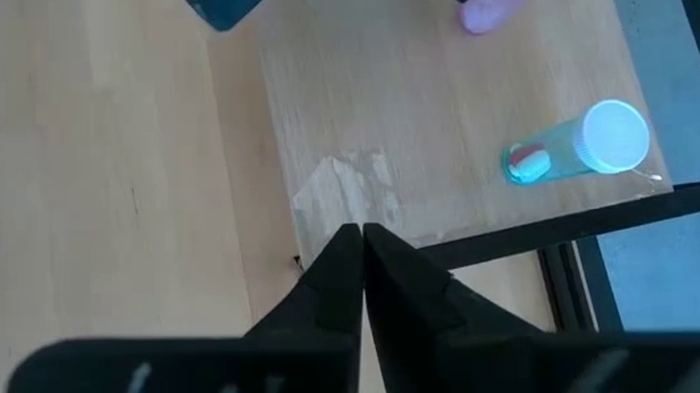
**Question:** i need the depth for the white cap at pixel 612,130
**Answer:** Around 6.2 inches.

**Question:** The white cap at pixel 612,130 — how wide is it in reality?
**Answer:** Roughly 1.1 inches.

